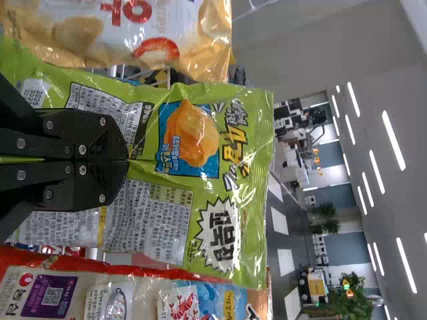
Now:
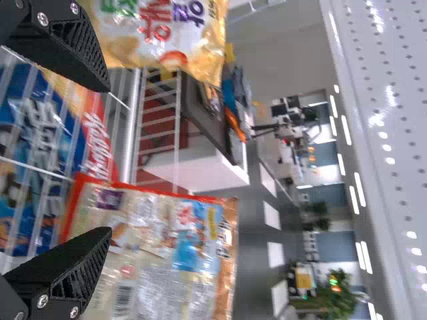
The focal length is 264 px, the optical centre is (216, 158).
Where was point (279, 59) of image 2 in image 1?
[283, 59]
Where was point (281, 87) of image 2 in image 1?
[285, 89]
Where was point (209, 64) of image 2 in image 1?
[211, 56]
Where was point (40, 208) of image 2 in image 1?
out of view
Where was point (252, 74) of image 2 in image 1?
[254, 76]
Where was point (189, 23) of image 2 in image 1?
out of view
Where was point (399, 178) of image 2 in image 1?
out of view
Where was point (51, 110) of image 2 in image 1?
out of view
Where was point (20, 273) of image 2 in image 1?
on the gripper
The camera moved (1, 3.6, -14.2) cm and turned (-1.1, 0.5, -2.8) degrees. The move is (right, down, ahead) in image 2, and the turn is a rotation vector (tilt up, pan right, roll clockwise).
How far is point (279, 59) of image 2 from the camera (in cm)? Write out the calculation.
In image 1: (283, 59)
Lens distortion: small
Corrected for the turn = (283, 59) rotated by (1.1, -0.5, 2.8) degrees = (286, 57)
Shift in x = 286 - 279 = 7 px, too small to triangulate
Depth ≈ 201.5 cm
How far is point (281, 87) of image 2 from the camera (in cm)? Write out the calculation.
In image 1: (285, 89)
Lens distortion: small
Corrected for the turn = (285, 89) rotated by (1.1, -0.5, 2.8) degrees = (286, 87)
Shift in x = 286 - 281 = 5 px, too small to triangulate
Depth ≈ 229.2 cm
